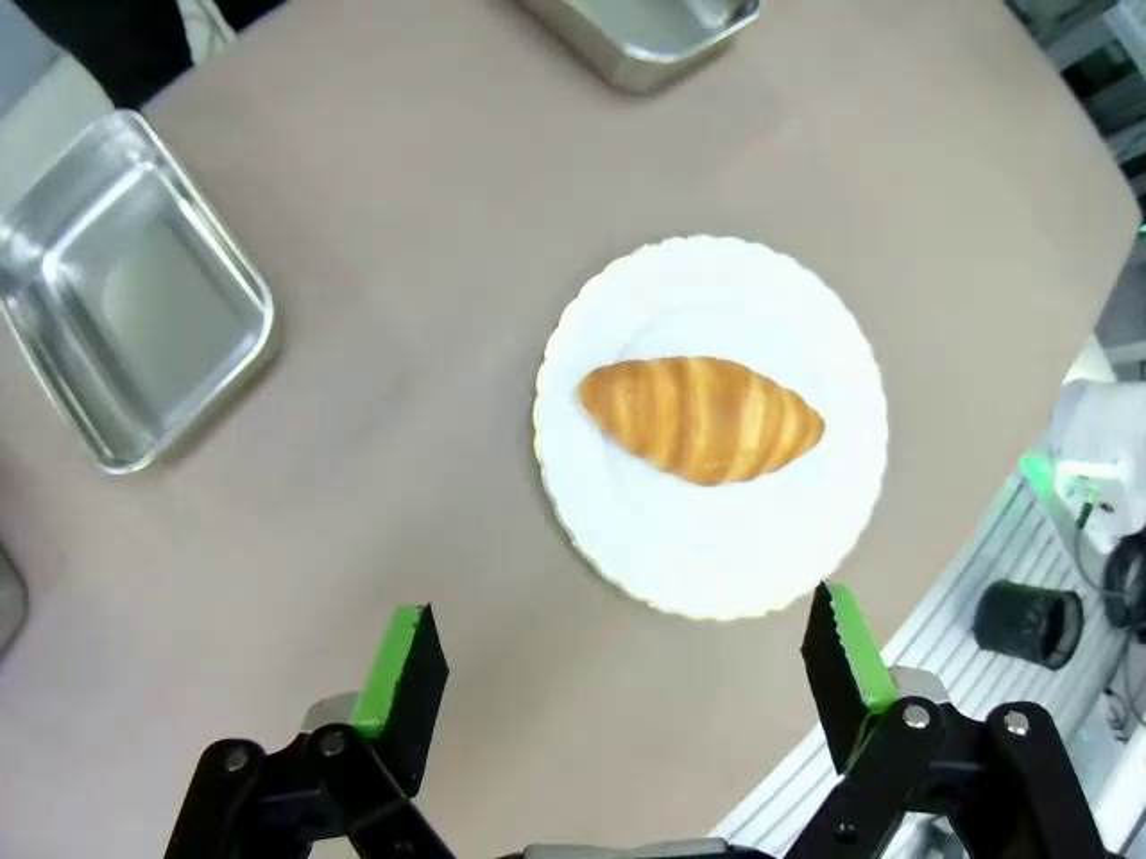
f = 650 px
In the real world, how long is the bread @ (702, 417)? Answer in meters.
0.117
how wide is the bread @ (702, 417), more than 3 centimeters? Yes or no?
Yes.
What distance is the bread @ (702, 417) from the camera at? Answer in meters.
0.333
